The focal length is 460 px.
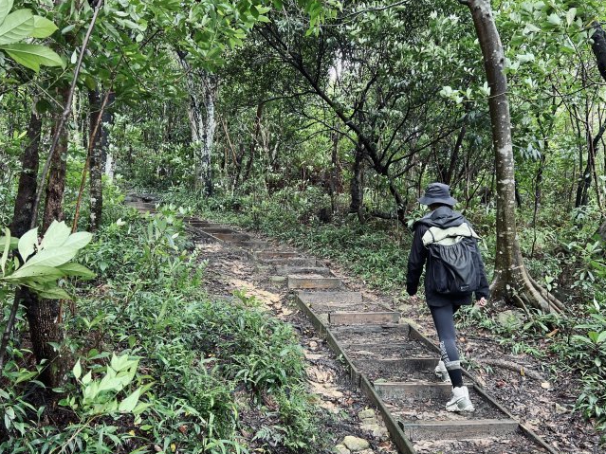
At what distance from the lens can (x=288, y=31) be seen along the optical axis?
10058mm

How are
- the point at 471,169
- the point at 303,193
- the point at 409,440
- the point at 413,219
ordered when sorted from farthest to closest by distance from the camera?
the point at 303,193 → the point at 471,169 → the point at 413,219 → the point at 409,440

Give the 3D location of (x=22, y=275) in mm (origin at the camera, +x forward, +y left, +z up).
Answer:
(966, 612, -105)

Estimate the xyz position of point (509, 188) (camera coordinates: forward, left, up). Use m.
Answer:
(6.71, -2.97, 0.56)

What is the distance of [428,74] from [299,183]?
6900 millimetres

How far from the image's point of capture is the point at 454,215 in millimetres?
4727

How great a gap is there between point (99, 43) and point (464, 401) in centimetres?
435

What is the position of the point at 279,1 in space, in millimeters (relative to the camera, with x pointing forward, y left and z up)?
(2643, 139, 1298)

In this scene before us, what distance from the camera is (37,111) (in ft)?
7.91

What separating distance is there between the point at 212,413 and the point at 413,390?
236cm

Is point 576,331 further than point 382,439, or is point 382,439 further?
point 576,331

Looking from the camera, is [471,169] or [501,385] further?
[471,169]

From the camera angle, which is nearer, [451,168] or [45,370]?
[45,370]

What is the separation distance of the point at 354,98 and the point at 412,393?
795 centimetres

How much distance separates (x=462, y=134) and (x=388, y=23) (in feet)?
8.66

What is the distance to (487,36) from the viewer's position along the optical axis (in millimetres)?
6702

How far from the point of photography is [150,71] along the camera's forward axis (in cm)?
344

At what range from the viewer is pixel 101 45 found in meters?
2.89

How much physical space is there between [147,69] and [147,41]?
0.30m

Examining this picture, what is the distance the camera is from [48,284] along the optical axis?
1137mm

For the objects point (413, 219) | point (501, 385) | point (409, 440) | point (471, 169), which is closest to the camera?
point (409, 440)

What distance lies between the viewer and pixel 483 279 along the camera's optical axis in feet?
15.5

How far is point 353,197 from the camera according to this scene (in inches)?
491
